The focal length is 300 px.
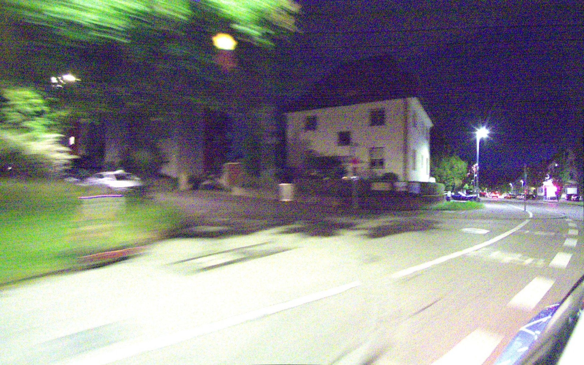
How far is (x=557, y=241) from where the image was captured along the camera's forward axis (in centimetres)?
824

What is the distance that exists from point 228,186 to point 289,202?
12492 millimetres

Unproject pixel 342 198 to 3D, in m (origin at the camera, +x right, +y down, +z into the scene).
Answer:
(3.21, 1.09, 17.67)

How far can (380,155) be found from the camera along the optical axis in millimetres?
21329

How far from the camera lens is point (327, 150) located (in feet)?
65.1

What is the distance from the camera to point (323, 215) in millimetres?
12424

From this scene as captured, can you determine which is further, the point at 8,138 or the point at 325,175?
the point at 325,175

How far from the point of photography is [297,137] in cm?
2464

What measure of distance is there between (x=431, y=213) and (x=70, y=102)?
1578 cm

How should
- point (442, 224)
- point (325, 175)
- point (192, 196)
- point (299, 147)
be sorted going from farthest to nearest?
point (299, 147), point (192, 196), point (325, 175), point (442, 224)

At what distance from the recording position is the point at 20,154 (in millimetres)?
14409

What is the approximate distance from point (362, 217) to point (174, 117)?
27.8 meters

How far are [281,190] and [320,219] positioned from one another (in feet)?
29.7

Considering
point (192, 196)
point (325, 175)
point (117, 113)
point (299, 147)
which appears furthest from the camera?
point (299, 147)

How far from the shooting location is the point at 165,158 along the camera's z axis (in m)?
34.9

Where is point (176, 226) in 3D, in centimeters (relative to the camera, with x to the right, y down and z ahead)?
(-283, 116, 765)

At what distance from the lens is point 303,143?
24374 mm

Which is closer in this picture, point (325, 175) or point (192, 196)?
point (325, 175)

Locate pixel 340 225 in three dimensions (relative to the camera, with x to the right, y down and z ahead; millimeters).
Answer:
(1748, 1501, 10034)

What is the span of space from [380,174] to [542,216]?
29.3 feet

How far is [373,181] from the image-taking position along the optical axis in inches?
684

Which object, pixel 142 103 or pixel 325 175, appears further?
pixel 325 175

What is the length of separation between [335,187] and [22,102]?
18.8 meters
